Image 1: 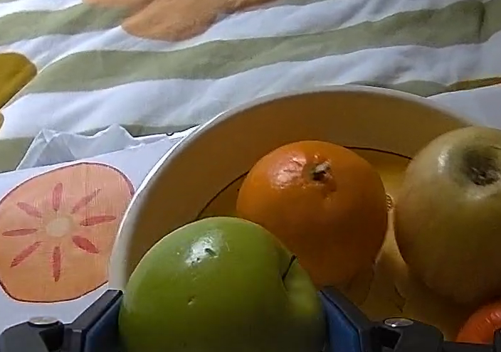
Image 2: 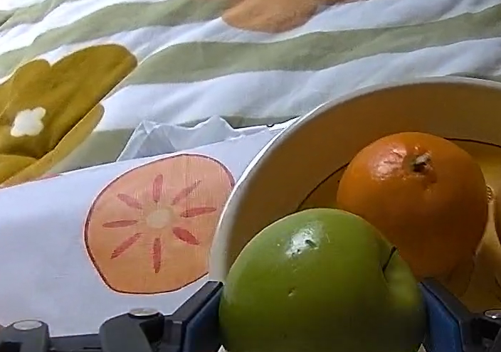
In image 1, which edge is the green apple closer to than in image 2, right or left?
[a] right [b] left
[b]
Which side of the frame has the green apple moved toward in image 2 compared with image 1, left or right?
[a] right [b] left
[a]
